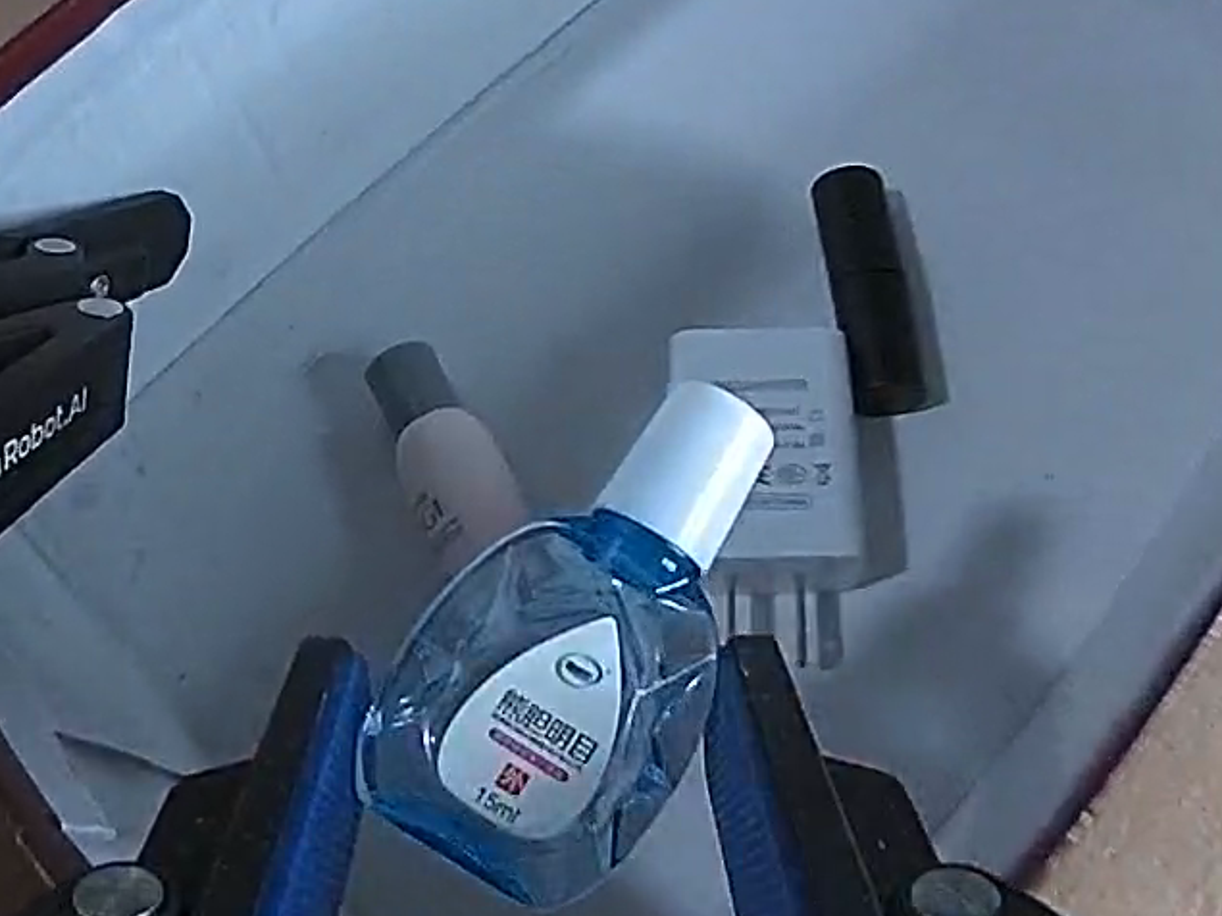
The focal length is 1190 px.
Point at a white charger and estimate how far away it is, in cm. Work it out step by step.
Pixel: (799, 543)
Opposite edges: (753, 330), (802, 665)
Apparent size = sqrt((802 - 753)^2 + (665 - 330)^2) = 339 px
Physical size ≈ 6.3 cm
Distance = focal length * physical size / apparent size = 1190 * 6.3 / 339 = 22.1 cm
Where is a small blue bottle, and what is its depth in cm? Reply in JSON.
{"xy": [543, 709], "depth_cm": 11.2}
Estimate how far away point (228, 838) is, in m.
0.085
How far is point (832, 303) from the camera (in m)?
0.248
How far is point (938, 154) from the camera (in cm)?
26.2
